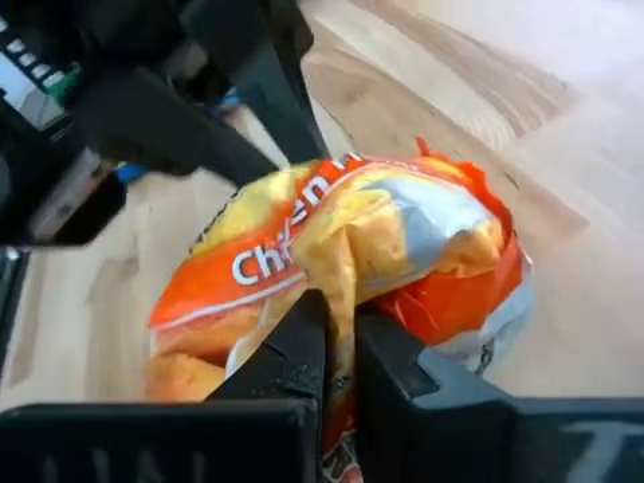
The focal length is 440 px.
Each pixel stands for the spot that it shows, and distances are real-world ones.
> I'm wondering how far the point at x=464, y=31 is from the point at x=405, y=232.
0.195 m
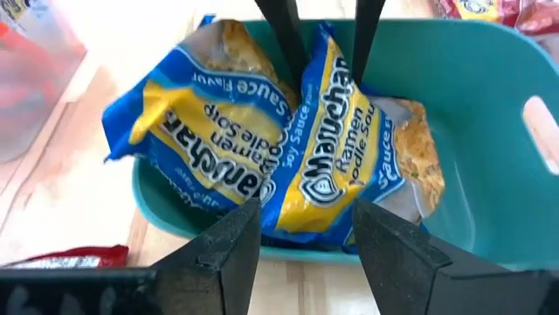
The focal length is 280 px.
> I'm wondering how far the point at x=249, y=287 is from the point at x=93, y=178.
0.195 m
